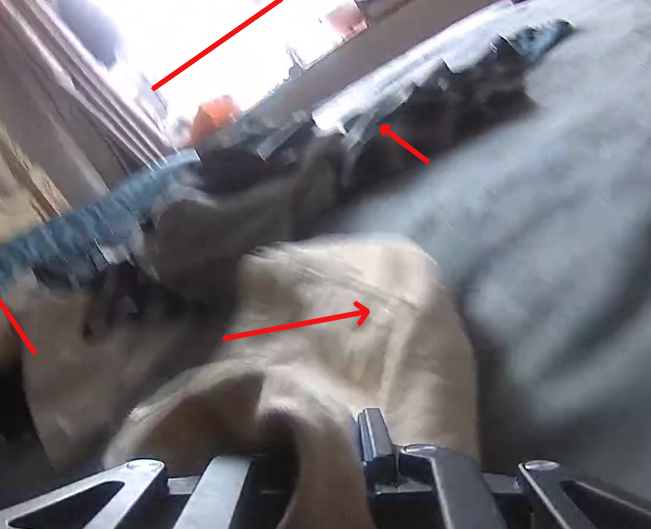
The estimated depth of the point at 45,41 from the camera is two hundred fifteen centimetres.
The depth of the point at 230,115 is two hundred fifty-two centimetres.
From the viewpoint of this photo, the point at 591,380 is seventeen centimetres away.
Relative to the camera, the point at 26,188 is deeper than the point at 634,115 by one hundred sixty centimetres.
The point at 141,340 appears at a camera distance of fifty-five centimetres.
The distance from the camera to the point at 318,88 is two hundred forty-two centimetres.
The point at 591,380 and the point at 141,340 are forty-seven centimetres apart.
